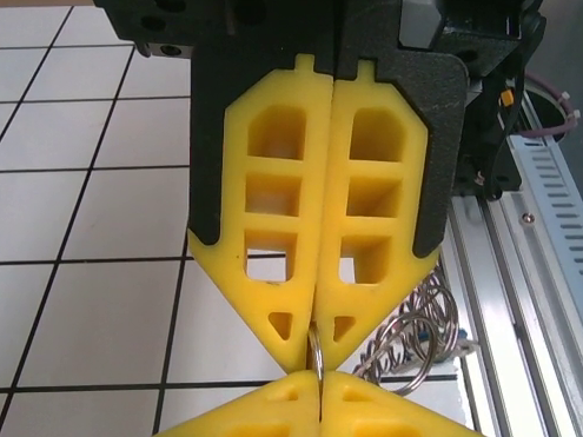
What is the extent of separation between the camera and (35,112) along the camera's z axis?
487mm

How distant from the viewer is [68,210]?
1.329 ft

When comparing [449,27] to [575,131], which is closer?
[449,27]

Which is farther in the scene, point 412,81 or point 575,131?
point 575,131

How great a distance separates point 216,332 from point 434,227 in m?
0.261

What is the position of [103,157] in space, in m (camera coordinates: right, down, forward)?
(-0.175, -0.057, 0.441)

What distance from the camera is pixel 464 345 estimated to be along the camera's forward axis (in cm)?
31.2

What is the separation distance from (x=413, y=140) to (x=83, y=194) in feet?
1.258

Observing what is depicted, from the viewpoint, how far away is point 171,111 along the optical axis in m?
0.478

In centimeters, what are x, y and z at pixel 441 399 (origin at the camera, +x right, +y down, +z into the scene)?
(9.6, 11.6, 29.2)

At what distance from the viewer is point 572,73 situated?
0.487 meters

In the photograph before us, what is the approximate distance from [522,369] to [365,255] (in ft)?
0.830

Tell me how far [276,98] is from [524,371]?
29.3cm

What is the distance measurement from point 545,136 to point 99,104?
446 mm

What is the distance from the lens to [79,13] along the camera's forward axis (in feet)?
1.977

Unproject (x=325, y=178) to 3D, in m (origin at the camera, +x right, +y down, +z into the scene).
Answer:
(0.007, -0.008, 0.091)

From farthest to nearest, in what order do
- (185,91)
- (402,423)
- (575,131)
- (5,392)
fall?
1. (185,91)
2. (575,131)
3. (5,392)
4. (402,423)

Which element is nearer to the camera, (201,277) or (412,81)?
(412,81)

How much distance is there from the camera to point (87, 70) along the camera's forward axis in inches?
20.77

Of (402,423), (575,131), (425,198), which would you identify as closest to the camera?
(402,423)

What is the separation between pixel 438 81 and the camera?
0.293ft

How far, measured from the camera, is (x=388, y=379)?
0.302 meters
